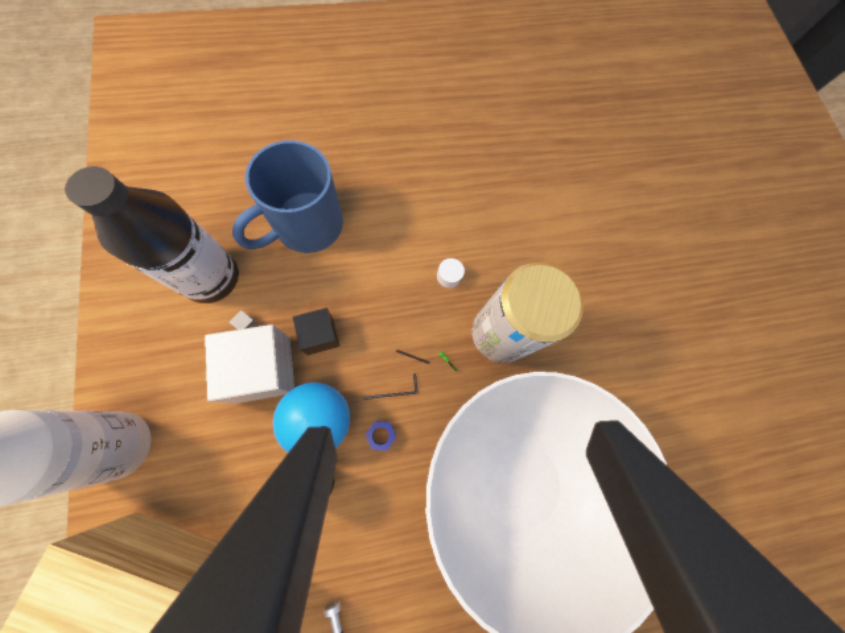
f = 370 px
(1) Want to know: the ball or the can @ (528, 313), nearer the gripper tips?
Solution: the can
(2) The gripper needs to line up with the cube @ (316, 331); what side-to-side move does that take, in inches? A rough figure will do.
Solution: left 4 inches
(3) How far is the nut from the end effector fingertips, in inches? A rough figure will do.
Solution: about 10 inches
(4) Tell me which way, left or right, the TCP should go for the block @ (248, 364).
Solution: left
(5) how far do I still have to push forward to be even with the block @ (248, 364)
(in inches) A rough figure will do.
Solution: about 7 inches
